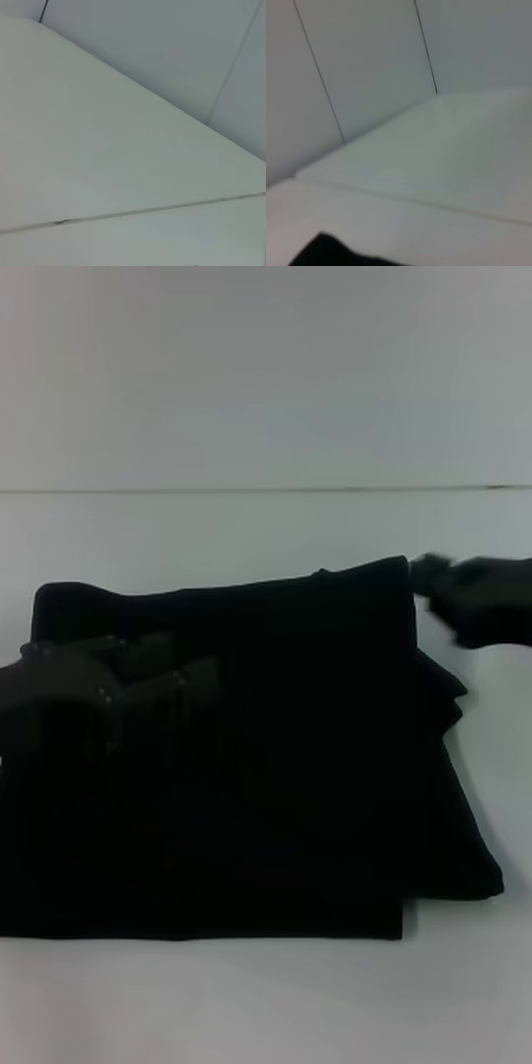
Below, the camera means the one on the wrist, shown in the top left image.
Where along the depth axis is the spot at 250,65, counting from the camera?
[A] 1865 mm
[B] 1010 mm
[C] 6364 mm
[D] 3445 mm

B

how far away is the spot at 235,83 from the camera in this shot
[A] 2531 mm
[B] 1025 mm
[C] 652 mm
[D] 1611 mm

B

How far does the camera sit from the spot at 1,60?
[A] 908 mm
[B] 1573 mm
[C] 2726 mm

A

